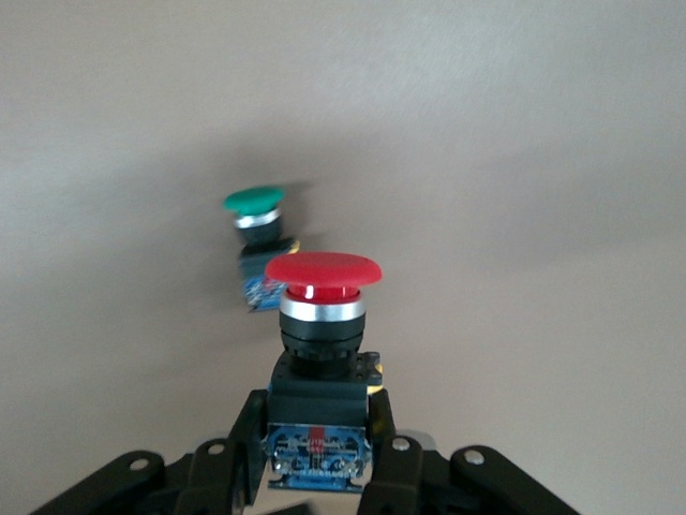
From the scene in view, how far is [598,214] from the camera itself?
0.29 meters

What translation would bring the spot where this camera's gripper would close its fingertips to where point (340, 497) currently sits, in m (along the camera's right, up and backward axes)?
(0.006, -0.156, -0.210)

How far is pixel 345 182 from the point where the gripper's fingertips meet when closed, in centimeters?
16.3

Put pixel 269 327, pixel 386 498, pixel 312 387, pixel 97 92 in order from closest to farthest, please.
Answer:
pixel 386 498, pixel 312 387, pixel 97 92, pixel 269 327

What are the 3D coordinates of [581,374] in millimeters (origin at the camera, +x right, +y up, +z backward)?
(190, -93, -332)

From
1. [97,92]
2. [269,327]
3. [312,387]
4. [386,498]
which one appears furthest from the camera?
[269,327]

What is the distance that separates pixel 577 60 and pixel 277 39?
7.37 inches

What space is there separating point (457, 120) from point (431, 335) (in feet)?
0.52

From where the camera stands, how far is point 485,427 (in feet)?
1.14

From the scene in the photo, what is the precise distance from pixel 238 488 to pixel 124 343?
9.99 inches

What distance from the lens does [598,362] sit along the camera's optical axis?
32.8 cm

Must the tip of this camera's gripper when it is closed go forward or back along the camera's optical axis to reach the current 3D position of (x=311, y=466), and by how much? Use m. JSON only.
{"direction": "back", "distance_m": 0.028}

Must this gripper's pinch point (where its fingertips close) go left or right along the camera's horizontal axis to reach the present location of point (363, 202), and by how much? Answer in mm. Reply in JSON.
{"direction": "right", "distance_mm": 24}

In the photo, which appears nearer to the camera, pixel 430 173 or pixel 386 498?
pixel 386 498

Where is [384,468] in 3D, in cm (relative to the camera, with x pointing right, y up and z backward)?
(1.0, -5.3, -10.5)

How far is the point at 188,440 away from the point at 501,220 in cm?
31.1

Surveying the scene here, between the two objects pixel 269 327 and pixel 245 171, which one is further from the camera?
pixel 269 327

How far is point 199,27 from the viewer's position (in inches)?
9.89

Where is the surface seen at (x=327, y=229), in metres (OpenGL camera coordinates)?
(-0.013, 0.021, -0.293)

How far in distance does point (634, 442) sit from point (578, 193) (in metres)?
0.23

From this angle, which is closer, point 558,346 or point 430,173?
point 430,173

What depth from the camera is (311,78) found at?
261 millimetres

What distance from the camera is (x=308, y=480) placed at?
0.14 metres

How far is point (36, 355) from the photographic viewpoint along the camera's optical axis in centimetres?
32.6

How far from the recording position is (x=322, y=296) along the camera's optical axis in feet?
0.44

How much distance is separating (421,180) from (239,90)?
132 millimetres

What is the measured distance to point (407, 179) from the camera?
11.08 inches
